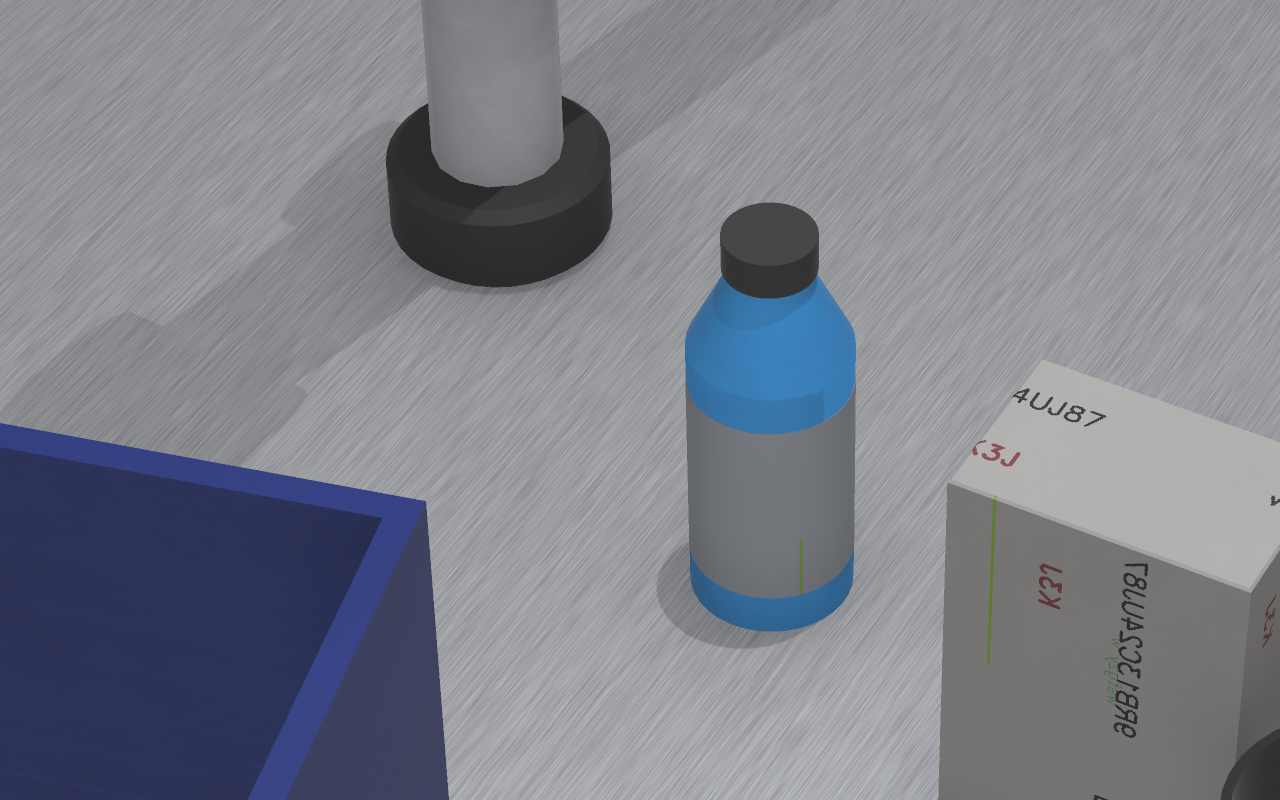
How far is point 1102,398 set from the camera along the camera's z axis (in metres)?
1.299

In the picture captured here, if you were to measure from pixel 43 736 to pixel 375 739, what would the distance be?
0.142 metres

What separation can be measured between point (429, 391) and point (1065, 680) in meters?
0.316

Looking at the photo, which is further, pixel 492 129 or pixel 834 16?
pixel 834 16

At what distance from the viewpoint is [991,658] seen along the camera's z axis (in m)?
1.312

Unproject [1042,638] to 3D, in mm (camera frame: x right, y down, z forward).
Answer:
(115, 68, 1295)

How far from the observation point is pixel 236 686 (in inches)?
48.43

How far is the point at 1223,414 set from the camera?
1518 millimetres

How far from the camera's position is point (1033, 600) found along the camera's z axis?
1.287 meters

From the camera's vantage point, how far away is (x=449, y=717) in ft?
4.664

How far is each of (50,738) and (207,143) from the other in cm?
41.7

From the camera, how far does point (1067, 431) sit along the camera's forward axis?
128.9 centimetres

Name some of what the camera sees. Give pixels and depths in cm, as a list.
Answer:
- bottle (770,429): 138.8 cm

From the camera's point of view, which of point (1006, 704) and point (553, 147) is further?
point (553, 147)

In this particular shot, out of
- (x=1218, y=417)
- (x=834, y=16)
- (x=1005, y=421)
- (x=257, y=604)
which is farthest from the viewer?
(x=834, y=16)

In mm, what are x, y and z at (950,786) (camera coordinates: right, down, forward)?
(93, 116, 1357)

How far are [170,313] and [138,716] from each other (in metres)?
0.341

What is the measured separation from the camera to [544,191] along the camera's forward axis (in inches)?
61.39
